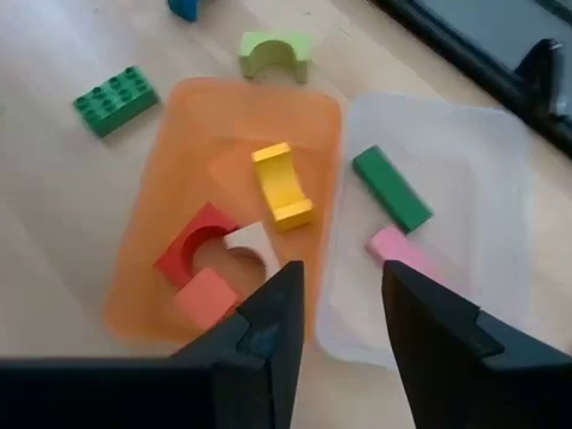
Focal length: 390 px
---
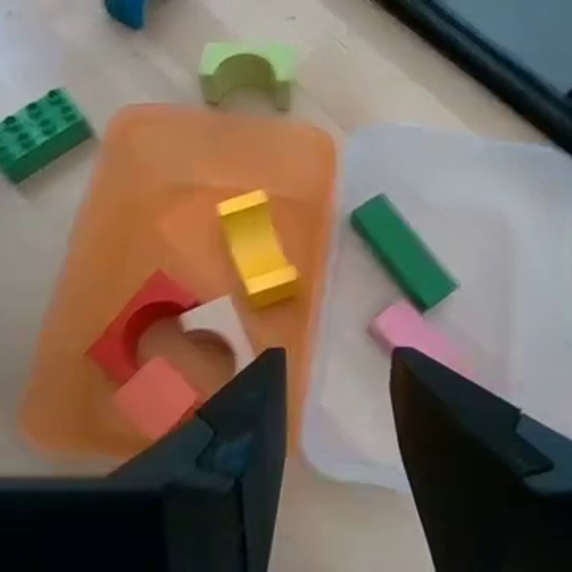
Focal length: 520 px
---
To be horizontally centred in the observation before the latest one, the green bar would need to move left.
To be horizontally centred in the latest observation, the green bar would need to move left.
